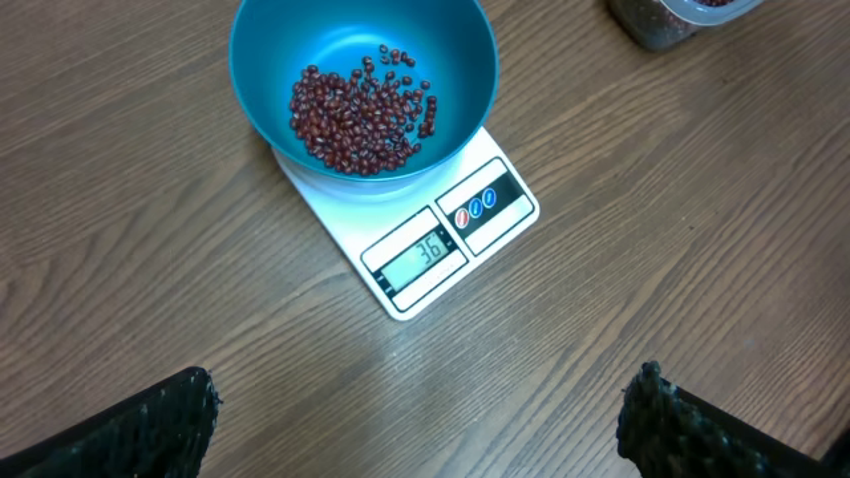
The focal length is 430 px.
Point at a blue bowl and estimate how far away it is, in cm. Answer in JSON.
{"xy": [266, 53], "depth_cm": 28.9}
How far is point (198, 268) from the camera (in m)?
0.323
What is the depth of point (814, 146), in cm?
42.6
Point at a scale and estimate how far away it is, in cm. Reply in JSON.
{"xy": [511, 227], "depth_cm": 34.9}
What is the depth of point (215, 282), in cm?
32.3
